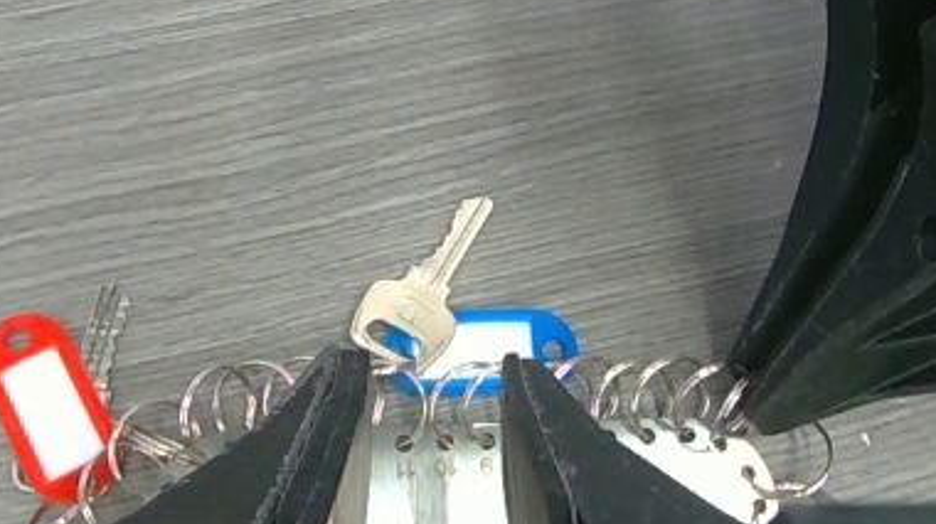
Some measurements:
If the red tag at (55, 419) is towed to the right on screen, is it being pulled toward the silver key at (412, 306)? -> yes
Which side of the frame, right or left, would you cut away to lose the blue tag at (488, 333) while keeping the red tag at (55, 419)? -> right
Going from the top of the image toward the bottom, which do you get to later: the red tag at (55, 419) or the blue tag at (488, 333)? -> the red tag
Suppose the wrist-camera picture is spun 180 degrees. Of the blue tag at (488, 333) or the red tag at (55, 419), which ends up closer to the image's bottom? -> the blue tag
